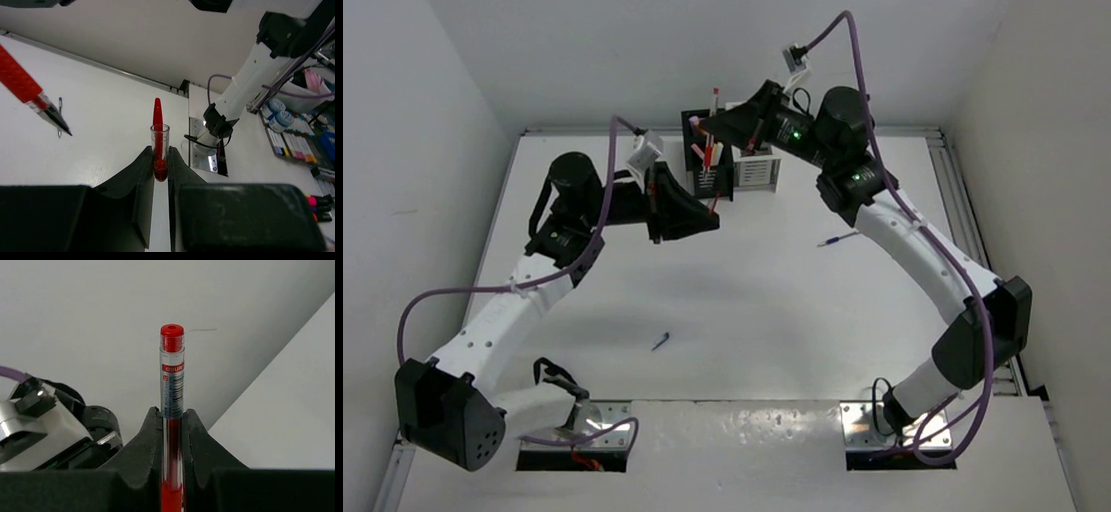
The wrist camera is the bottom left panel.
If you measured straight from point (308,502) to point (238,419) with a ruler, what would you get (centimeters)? roughly 74.9cm
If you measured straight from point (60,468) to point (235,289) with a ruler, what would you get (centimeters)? roughly 67.6cm
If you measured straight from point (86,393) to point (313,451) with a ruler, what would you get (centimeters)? roughly 54.2cm
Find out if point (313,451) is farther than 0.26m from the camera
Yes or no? yes
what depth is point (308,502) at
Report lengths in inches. Roughly 1.3in.
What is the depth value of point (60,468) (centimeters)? Point (60,468) sits about 21.5cm away.
